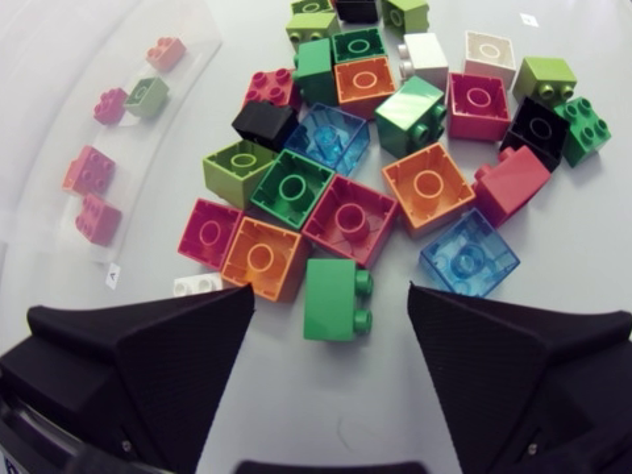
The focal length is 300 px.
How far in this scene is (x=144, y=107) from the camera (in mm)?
177

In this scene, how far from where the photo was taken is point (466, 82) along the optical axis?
0.13 meters

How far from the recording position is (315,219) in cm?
13.2

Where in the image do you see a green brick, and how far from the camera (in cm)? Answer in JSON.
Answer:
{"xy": [339, 302], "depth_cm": 11.0}

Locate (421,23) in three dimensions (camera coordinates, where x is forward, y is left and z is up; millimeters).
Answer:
(156, -72, 145)

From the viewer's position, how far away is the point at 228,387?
143mm

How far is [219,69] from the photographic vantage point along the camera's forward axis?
8.54 inches

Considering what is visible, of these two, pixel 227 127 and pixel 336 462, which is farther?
pixel 227 127

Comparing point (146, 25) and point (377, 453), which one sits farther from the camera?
point (146, 25)

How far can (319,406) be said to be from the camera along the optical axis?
0.13 m

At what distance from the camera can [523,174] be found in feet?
0.33

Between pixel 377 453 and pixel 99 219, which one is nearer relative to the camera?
pixel 377 453

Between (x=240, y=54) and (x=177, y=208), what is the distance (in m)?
0.14

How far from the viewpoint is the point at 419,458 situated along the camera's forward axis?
4.28 inches

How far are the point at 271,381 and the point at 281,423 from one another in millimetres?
24

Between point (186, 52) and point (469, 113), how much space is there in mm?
216

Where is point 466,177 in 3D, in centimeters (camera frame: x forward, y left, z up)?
(13.8, -7.8, 3.0)

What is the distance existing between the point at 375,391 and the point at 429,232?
0.262ft
